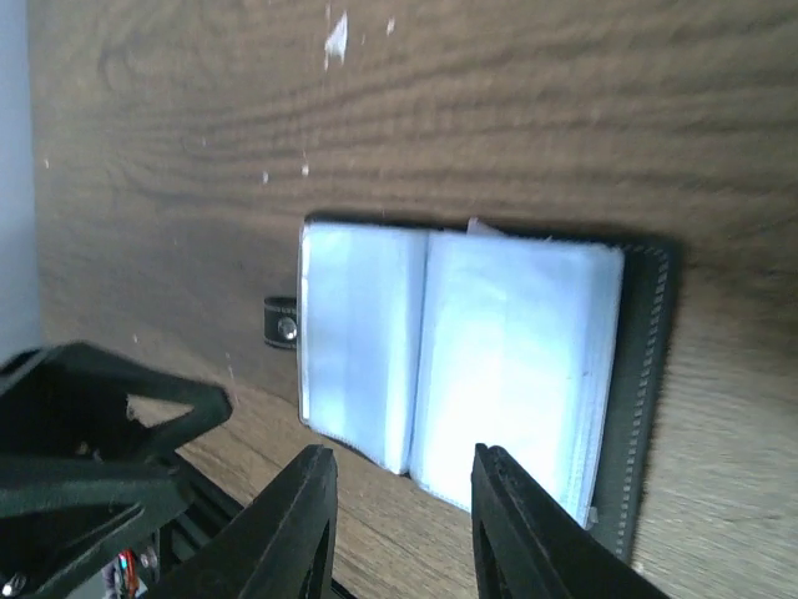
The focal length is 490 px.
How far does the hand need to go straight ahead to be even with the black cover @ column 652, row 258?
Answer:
about 54 millimetres
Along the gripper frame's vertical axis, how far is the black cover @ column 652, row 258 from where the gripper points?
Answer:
26 millimetres up
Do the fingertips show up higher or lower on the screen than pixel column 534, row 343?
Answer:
lower
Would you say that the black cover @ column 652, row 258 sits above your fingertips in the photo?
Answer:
yes
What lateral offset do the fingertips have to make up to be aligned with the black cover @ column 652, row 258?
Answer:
68 millimetres to the right
